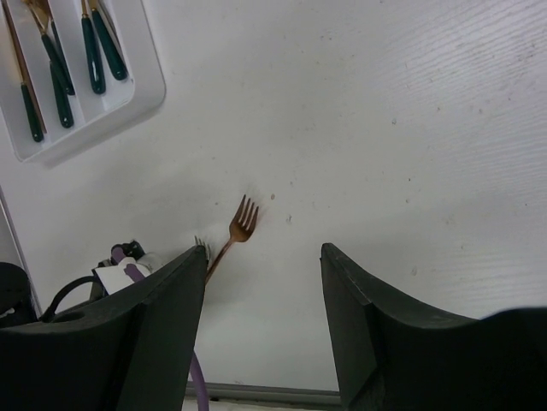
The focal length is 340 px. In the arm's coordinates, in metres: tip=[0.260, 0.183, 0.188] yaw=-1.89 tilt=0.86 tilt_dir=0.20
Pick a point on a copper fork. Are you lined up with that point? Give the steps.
Copper fork: at (244, 223)
Going straight down, the gripper lands at: (364, 203)
Offset right in the picture ≈ -0.123 m
Offset up in the picture ≈ -0.028 m
Picture right, in the arm's axes = (cos(yaw), sin(yaw)) = (cos(-1.89), sin(-1.89)) = (-0.314, -0.949)
Picture up, in the arm's axes = (-sin(yaw), cos(yaw)) = (0.949, -0.314)
Move = offset right · picture right + offset up · picture up = -0.123 · (-0.314, -0.949) + (-0.028) · (0.949, -0.314) = (0.012, 0.126) m
New position = tip + move = (0.260, 0.183) + (0.012, 0.126) = (0.272, 0.309) m
Distance to move = √(0.012² + 0.126²) = 0.127 m
Lined up (within 0.02 m)? 0.127 ≥ 0.02, so no
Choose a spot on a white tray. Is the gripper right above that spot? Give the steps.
White tray: at (130, 100)
Going straight down, the gripper lands at: (364, 203)
Offset right in the picture ≈ -0.225 m
Offset up in the picture ≈ 0.097 m
Picture right, in the arm's axes = (cos(yaw), sin(yaw)) = (cos(-1.89), sin(-1.89)) = (-0.314, -0.949)
Picture up, in the arm's axes = (-sin(yaw), cos(yaw)) = (0.949, -0.314)
Move = offset right · picture right + offset up · picture up = -0.225 · (-0.314, -0.949) + 0.097 · (0.949, -0.314) = (0.163, 0.183) m
New position = tip + move = (0.260, 0.183) + (0.163, 0.183) = (0.423, 0.366) m
Distance to move = √(0.163² + 0.183²) = 0.245 m
Lined up (within 0.02 m)? 0.245 ≥ 0.02, so no
